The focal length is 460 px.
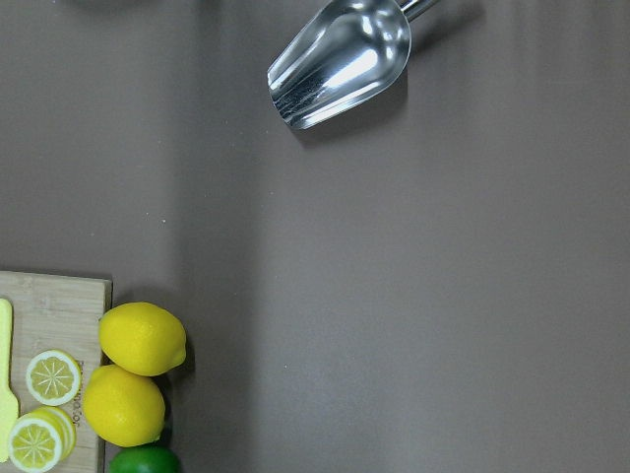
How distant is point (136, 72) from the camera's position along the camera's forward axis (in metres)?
0.487

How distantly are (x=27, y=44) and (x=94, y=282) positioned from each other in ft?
0.890

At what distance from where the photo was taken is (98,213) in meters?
0.494

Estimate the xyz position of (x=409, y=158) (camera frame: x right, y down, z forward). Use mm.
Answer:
(93, -80, 463)

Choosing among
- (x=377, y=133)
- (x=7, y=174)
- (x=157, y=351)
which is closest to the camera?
(x=157, y=351)

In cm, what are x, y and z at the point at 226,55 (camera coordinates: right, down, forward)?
(-9.4, -18.9, 47.8)

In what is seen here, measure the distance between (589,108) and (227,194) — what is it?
37.0 cm

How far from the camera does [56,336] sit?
0.485 metres

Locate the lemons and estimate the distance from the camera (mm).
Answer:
(133, 370), 438 mm

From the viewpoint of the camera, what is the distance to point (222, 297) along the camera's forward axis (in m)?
0.483

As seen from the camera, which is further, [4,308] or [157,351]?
[4,308]

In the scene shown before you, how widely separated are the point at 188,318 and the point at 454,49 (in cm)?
38.8

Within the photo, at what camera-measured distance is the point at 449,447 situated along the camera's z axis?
46.5 cm

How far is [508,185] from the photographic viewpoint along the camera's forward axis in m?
0.455

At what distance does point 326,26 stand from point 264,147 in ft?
0.429

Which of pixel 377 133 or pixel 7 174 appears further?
pixel 7 174

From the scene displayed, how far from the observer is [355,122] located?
46.7 centimetres

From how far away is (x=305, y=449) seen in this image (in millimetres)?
479
